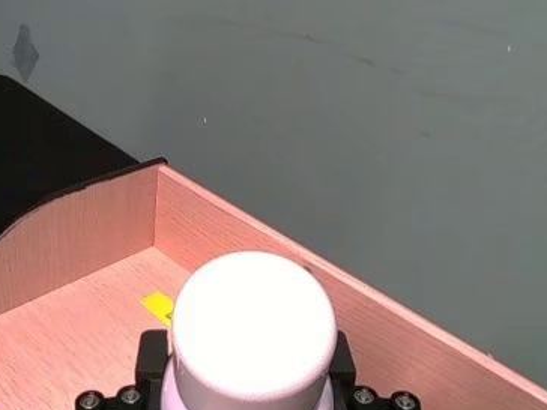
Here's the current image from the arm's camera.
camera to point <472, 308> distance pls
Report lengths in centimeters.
That's 41.8 centimeters.
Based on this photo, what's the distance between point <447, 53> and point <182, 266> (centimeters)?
My estimate is 20.5 centimeters.
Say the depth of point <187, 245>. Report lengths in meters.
It's about 0.327 meters away.
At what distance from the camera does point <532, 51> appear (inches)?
Estimated at 13.1 inches.
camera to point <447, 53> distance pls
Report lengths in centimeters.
I'd estimate 36.6 centimeters.
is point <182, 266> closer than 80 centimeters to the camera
Yep
